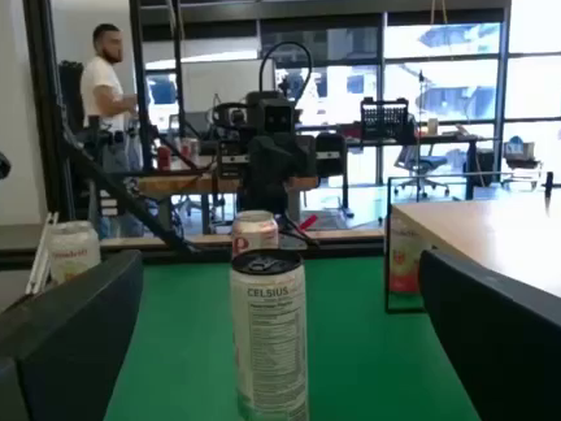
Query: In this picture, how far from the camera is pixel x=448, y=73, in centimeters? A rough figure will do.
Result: 436 cm
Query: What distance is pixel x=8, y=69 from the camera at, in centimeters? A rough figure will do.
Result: 340 cm
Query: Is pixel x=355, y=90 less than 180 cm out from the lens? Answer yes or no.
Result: no
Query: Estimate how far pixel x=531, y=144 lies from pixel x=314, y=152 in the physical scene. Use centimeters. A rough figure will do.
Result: 442 cm
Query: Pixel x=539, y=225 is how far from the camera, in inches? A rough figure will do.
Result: 17 in
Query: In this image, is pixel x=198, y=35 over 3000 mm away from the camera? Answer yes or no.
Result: yes
